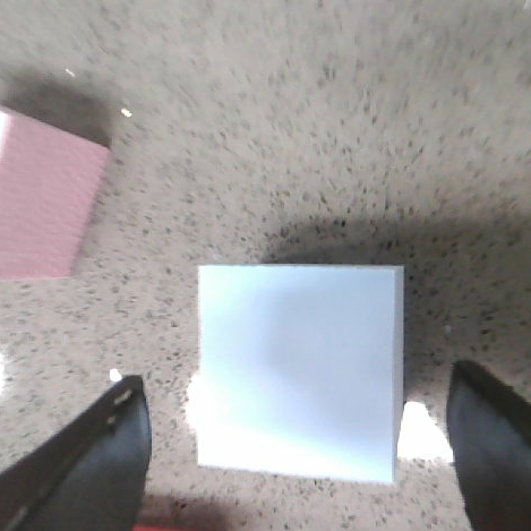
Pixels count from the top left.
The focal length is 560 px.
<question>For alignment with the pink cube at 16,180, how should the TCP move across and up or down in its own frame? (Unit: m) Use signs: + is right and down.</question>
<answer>(-0.100, -0.028)</answer>
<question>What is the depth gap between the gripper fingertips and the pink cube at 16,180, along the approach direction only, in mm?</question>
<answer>93</answer>
